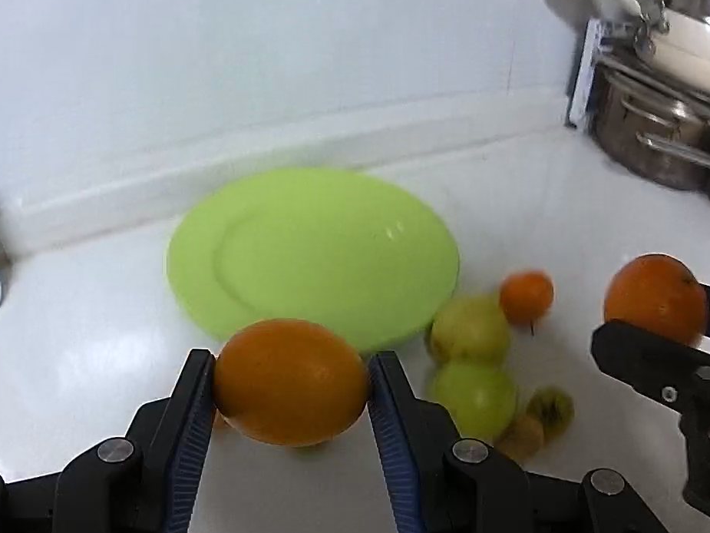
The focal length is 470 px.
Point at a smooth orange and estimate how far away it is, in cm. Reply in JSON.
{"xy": [292, 382], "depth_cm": 10.0}
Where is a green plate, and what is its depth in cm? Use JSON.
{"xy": [282, 221], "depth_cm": 40.2}
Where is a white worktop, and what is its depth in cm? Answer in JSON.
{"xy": [67, 413], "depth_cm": 25.9}
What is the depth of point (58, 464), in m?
0.230
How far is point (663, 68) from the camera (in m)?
0.416
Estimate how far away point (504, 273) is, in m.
0.353
